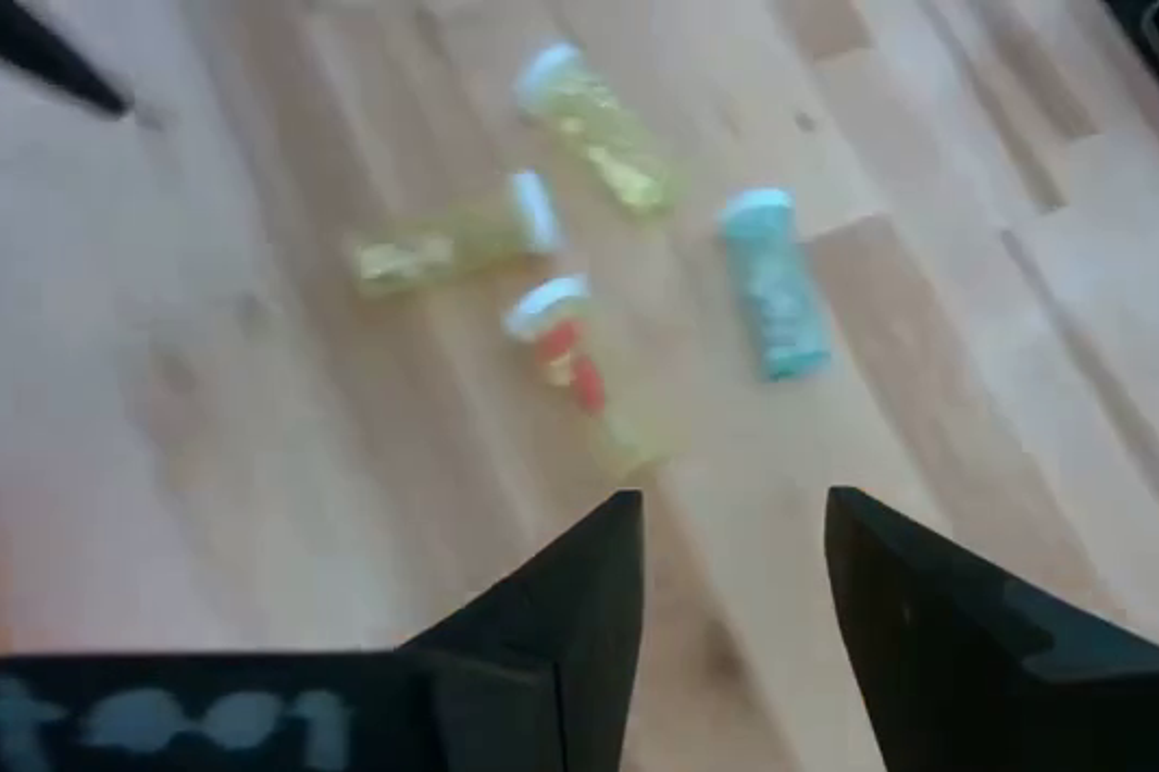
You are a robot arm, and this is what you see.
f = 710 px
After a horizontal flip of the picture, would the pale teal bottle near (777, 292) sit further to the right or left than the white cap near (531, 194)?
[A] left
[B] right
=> [A] left
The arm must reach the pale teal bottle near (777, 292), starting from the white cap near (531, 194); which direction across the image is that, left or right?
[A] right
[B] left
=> [A] right
